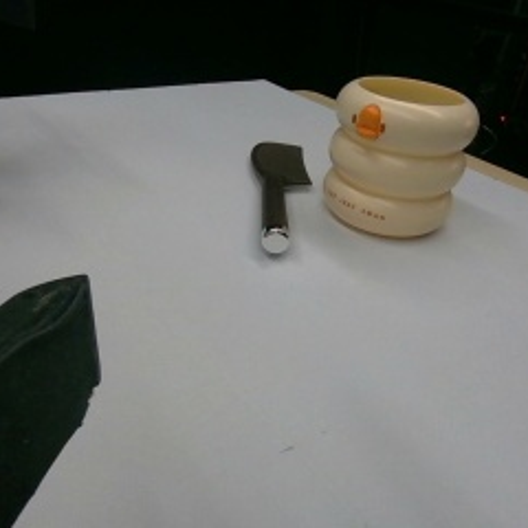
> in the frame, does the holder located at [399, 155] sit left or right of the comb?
Right
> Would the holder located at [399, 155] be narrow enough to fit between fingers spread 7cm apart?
No
